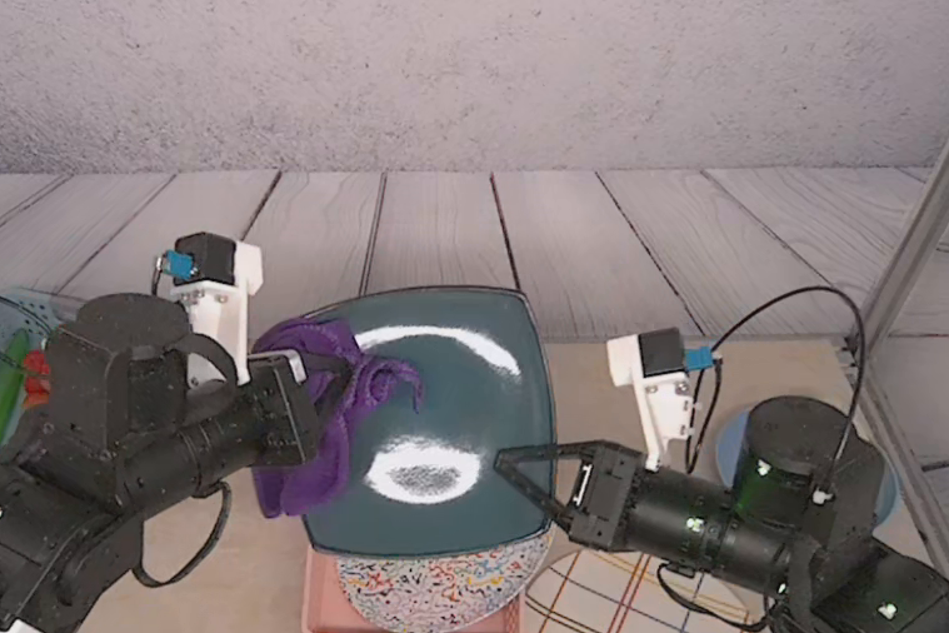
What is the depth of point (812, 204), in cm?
112.0
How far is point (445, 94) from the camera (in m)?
1.011
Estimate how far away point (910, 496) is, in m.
1.103
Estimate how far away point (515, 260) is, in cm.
117.9
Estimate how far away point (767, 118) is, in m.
1.033
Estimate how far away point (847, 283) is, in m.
1.205
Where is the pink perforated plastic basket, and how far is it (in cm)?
(335, 631), 97.0 cm
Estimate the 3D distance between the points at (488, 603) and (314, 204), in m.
0.510
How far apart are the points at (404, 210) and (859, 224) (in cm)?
55.1
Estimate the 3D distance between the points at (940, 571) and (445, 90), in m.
0.753
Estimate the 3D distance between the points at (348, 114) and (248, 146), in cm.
12.1
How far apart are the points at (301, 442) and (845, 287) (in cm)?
95.2
